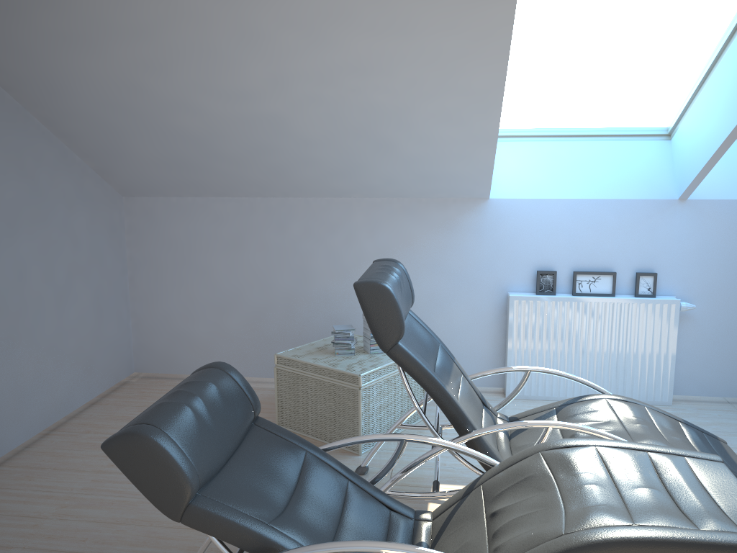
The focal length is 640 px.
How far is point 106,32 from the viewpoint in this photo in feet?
10.5

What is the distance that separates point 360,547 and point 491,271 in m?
3.25

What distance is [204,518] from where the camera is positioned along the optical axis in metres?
1.92

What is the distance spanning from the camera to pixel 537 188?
4719 millimetres

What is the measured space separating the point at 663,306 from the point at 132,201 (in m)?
4.12

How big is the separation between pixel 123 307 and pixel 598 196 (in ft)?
12.4

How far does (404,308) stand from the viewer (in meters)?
3.10

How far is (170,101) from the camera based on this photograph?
376 cm

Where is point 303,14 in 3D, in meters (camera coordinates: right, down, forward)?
(-0.30, -1.23, 2.99)

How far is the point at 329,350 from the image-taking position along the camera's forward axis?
14.2 ft

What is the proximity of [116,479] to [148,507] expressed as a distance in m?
0.41

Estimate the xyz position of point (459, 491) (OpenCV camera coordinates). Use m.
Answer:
(0.36, 0.85, 2.52)

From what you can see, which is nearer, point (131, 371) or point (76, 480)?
point (76, 480)

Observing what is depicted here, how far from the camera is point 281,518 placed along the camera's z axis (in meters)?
2.08

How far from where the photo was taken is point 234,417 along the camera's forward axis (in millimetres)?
2387

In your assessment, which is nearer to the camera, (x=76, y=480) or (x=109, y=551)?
(x=109, y=551)

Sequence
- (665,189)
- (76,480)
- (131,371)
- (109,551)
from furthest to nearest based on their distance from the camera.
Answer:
(131,371) → (665,189) → (76,480) → (109,551)

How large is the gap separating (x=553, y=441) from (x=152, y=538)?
6.32 feet

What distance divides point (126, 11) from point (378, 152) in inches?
68.1

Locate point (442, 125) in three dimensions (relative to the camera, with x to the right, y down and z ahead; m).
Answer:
(0.44, -0.90, 3.83)

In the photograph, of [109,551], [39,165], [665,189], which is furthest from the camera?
[665,189]

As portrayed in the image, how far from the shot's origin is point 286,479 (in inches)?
91.8

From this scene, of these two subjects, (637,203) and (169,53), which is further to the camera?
(637,203)
